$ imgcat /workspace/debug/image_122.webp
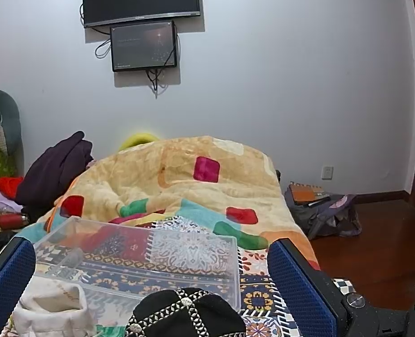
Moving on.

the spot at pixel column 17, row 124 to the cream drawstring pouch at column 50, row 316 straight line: 1.85 metres
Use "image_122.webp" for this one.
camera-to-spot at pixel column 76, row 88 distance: 1.61 metres
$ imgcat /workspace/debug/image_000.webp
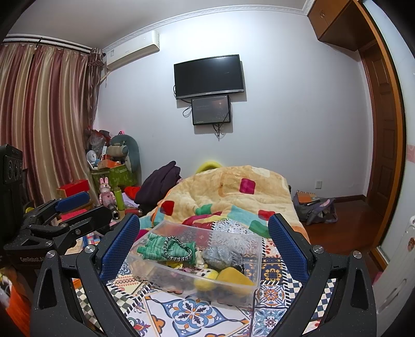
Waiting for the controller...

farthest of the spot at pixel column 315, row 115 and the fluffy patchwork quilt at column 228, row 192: The spot at pixel column 315, row 115
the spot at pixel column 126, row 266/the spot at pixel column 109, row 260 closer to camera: The spot at pixel column 109, row 260
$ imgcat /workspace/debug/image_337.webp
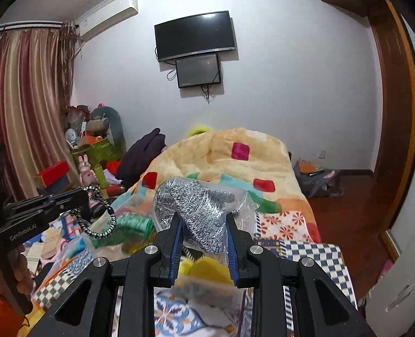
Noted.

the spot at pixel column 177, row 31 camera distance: 1.20 metres
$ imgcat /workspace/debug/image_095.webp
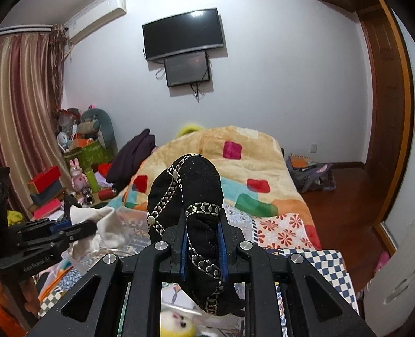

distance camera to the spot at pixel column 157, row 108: 1.53 metres
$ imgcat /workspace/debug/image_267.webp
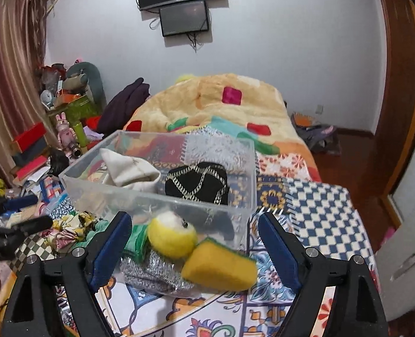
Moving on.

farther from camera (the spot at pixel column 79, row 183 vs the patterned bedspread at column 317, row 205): The patterned bedspread at column 317, row 205
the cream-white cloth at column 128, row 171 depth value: 0.24 metres
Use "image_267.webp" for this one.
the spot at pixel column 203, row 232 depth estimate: 0.19 metres
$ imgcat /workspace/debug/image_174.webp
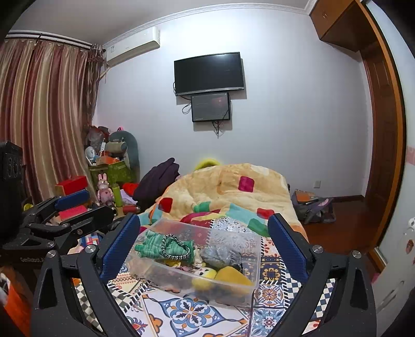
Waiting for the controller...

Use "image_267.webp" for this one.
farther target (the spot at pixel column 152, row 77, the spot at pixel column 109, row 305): The spot at pixel column 152, row 77
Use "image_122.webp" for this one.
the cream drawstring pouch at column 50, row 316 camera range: 0.18 metres
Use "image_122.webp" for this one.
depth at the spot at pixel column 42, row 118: 1.65 metres
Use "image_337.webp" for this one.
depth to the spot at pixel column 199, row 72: 1.35 metres
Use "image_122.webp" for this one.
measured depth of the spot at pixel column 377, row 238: 1.49 metres
